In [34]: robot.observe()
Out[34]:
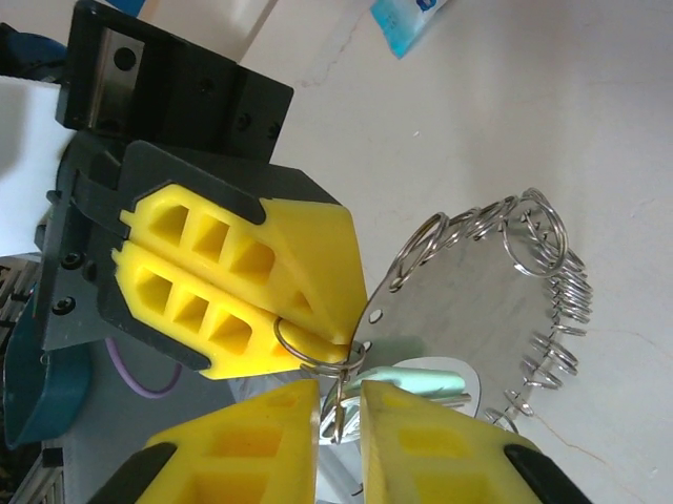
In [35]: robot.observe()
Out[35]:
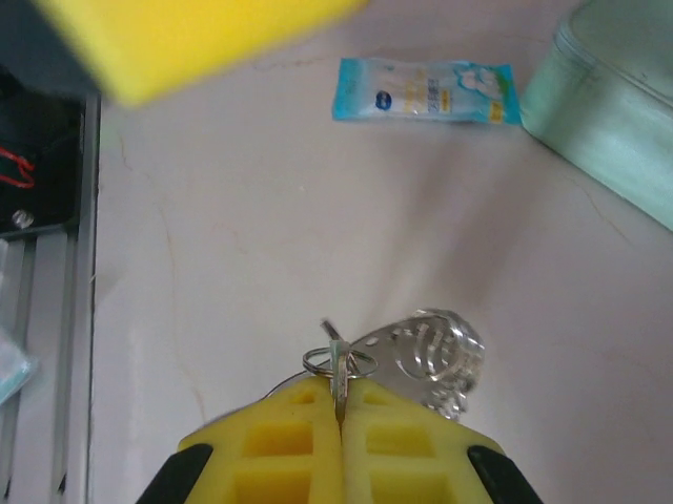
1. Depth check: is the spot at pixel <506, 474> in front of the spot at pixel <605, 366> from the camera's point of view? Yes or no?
yes
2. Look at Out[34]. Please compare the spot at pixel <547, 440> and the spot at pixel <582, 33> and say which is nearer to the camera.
the spot at pixel <547, 440>
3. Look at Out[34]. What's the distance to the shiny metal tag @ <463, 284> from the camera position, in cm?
12.2 cm
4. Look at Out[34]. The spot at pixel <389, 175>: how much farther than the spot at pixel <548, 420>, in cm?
12.2 cm
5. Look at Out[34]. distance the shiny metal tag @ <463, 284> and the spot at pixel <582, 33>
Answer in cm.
24.4 cm
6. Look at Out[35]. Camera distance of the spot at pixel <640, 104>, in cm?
30.6 cm
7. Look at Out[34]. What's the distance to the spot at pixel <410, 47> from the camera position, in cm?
36.8 cm
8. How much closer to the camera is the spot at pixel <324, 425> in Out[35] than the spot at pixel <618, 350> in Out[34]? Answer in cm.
14.1 cm
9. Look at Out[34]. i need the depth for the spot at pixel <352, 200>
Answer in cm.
36.6 cm
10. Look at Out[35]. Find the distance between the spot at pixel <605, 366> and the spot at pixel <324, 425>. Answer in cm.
29.5 cm
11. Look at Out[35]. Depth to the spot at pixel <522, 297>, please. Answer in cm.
31.0 cm
